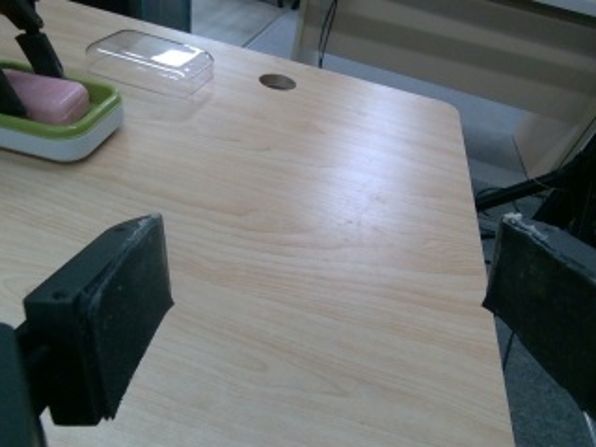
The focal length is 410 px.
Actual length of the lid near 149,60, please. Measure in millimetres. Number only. 136
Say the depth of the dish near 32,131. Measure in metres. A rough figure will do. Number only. 0.31
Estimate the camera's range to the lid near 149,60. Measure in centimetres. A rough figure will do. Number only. 45
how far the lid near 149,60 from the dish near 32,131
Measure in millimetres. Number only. 180
